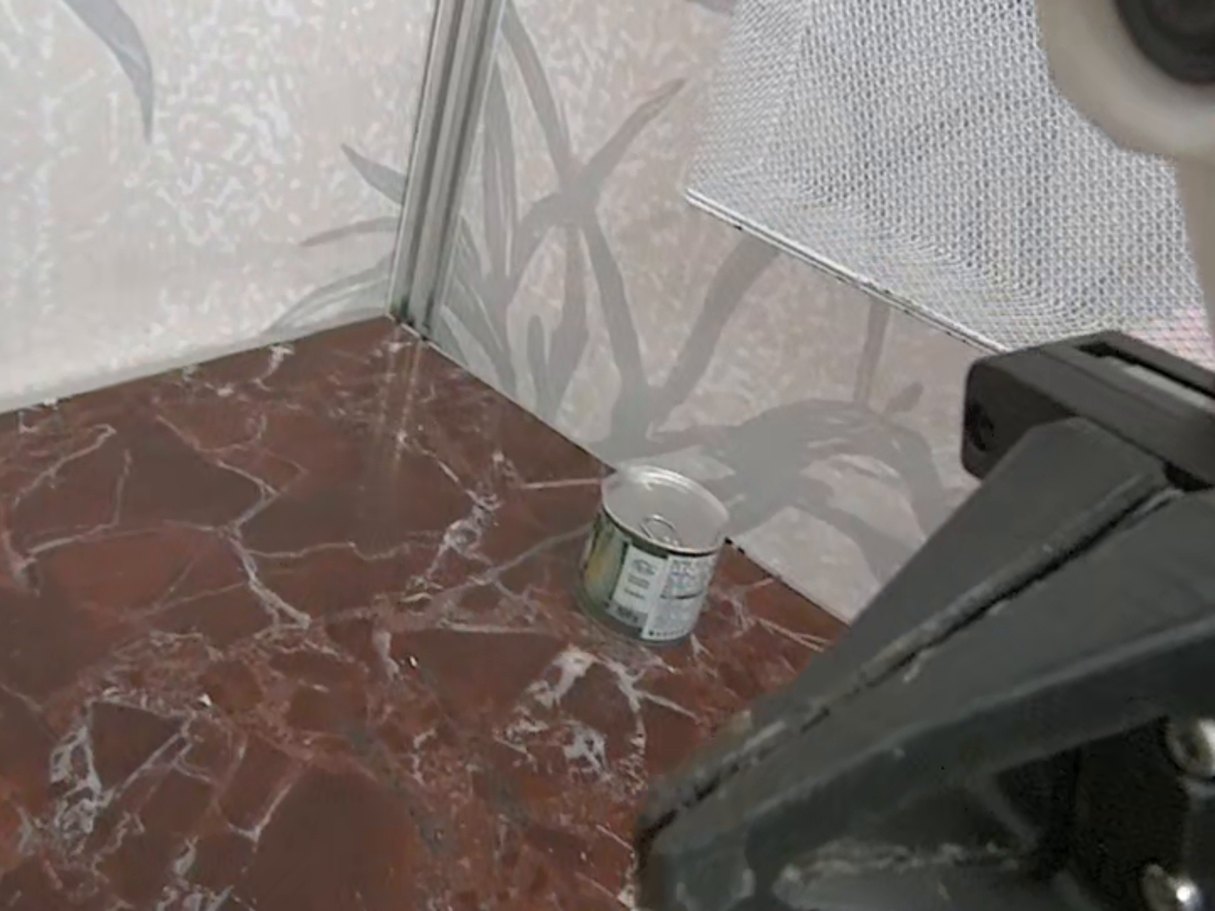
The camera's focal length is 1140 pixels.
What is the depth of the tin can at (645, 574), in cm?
61.1
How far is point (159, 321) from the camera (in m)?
0.76
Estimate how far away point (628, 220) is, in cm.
81.7
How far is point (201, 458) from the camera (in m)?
0.66
